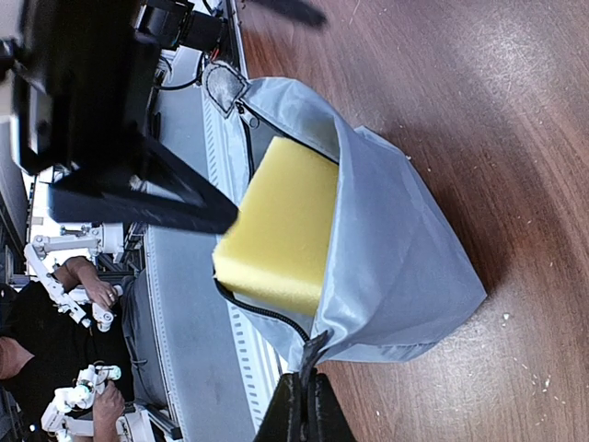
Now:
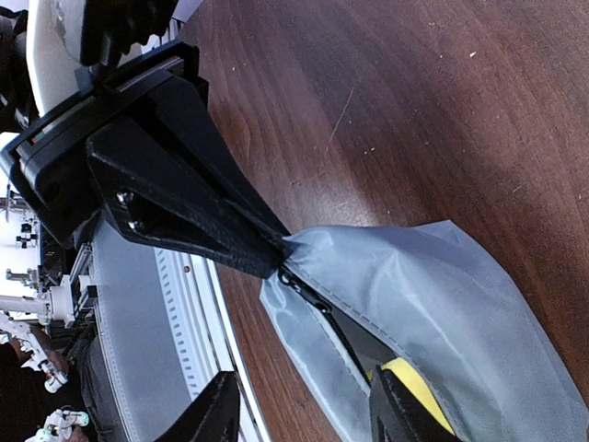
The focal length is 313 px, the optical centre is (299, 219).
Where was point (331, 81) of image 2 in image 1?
out of view
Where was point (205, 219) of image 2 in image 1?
moved
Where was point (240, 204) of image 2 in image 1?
moved
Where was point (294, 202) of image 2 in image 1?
[326, 62]
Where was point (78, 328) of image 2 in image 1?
[126, 262]
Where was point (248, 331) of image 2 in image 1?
hidden
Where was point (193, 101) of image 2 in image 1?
moved
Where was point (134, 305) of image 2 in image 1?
hidden
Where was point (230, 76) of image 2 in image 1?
out of view
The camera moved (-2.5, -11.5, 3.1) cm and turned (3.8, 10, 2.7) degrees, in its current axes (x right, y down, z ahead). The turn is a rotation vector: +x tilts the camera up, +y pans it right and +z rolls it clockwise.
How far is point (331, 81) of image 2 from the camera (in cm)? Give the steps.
Same point in image 1: out of view, so can't triangulate
Estimated depth ≈ 22.7 cm
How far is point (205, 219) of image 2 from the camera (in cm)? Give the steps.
Same point in image 1: it moved, so can't triangulate
Estimated depth ≈ 10.2 cm
